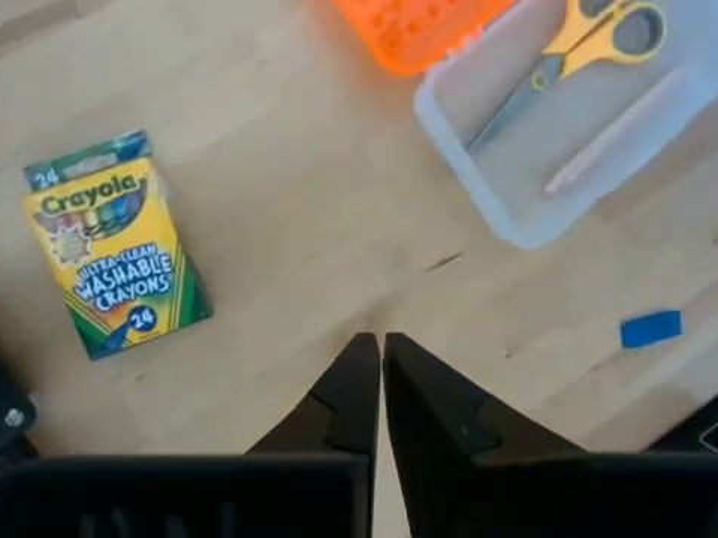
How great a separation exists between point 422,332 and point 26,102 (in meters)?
0.28

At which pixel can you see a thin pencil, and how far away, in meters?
(611,132), 0.352 meters

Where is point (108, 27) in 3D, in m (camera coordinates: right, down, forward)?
(-0.141, -0.136, 0.264)

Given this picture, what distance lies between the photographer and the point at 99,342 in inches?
10.01

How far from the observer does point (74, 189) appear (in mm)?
244

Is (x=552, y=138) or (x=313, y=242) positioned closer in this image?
(x=313, y=242)

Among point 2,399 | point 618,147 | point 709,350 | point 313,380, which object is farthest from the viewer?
point 709,350

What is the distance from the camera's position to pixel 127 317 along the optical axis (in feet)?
0.84

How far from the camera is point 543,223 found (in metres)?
0.35

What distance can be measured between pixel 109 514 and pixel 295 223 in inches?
10.92

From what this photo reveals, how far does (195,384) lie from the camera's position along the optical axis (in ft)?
0.99

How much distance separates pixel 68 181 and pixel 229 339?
0.434 feet

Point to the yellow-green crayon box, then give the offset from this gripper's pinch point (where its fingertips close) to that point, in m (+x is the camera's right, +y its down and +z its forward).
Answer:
(118, 242), offset (-0.132, -0.034, 0.141)

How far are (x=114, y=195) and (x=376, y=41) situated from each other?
17.5 cm

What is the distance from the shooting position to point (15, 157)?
0.26 meters

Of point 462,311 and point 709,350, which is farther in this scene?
point 709,350

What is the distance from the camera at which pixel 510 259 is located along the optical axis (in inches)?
13.82

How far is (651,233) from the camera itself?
38.0 centimetres

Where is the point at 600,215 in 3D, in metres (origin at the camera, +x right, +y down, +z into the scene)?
(0.177, -0.039, 0.366)
